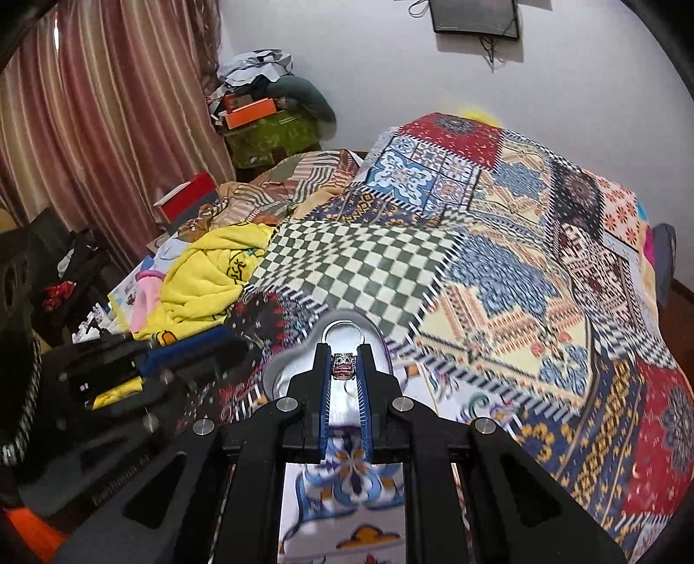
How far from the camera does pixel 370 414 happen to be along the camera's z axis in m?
0.077

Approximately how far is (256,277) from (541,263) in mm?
380

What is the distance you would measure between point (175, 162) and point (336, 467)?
185.5 cm

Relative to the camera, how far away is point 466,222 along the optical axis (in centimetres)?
35.9

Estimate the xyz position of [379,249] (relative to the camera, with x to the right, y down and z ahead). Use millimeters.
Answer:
(43, -39, 277)

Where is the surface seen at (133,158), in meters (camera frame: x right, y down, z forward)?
(-1.247, -0.781, 1.130)

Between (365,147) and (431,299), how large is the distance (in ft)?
5.143

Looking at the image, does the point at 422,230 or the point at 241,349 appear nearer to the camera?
the point at 241,349

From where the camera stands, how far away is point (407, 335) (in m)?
0.229

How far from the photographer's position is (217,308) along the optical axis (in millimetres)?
416

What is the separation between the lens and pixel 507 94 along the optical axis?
809mm

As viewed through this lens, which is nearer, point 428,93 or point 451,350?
point 451,350

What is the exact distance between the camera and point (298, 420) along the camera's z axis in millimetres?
74

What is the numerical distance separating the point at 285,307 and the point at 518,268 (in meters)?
0.252

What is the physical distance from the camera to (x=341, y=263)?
279 millimetres

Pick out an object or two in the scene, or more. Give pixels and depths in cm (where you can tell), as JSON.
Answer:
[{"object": "small dark red-stoned ring", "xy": [344, 367]}, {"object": "shiny heart-shaped tin lid", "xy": [295, 364], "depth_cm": 20.9}]

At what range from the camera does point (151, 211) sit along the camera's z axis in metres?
1.340

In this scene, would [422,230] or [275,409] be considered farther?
[422,230]
